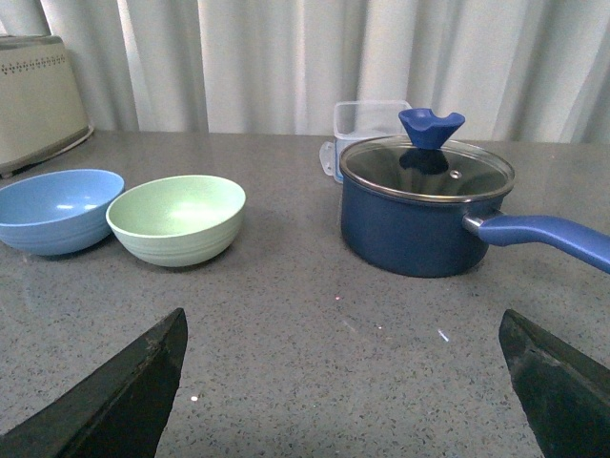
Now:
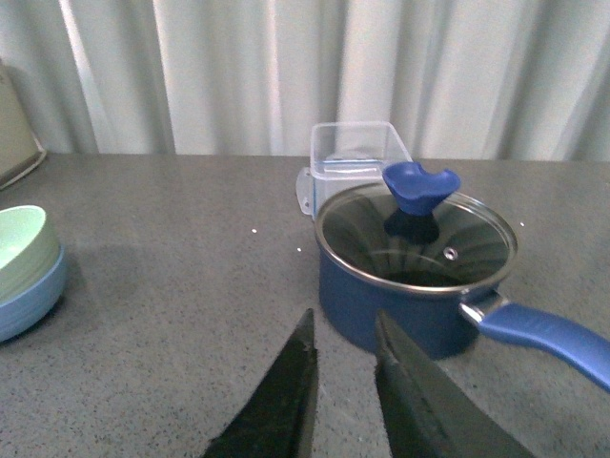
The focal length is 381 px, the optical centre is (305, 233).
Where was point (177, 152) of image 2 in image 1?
[210, 130]
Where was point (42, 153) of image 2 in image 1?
[90, 129]
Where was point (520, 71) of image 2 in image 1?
[528, 57]
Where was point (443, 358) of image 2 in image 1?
[450, 276]
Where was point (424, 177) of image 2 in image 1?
[434, 118]
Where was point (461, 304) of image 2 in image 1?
[465, 217]
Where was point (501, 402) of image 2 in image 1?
[500, 305]
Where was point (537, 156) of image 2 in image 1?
[545, 138]
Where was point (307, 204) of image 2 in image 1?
[329, 168]
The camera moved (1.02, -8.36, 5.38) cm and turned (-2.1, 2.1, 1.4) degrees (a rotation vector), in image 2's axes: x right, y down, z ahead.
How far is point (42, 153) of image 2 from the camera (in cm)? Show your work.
In image 1: (90, 129)
Lens distortion: small
With the camera's turn undone = (90, 129) rotated by (2.1, -2.1, -1.4) degrees = (66, 117)
Parallax in y = 117 - 153 = -36 px
Pixels from centre = 117 - 233 = -116 px
Depth = (focal length × move down - pixels from centre × move ahead) / parallax = (381 × (-8.36) - (-116) × 5.38) / (-36) = (-3185.16 - (-624.08)) / (-36) = -2561.08 / (-36) = 71.1 cm
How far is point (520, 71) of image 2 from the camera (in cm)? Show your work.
In image 1: (528, 57)
Lens distortion: small
With the camera's turn undone = (528, 57) rotated by (2.1, -2.1, -1.4) degrees = (509, 38)
Parallax in y = 38 - 71 = -33 px
Pixels from centre = 38 - 233 = -195 px
Depth = (focal length × move down - pixels from centre × move ahead) / parallax = (381 × (-8.36) - (-195) × 5.38) / (-33) = (-3185.16 - (-1049.1)) / (-33) = -2136.06 / (-33) = 64.7 cm
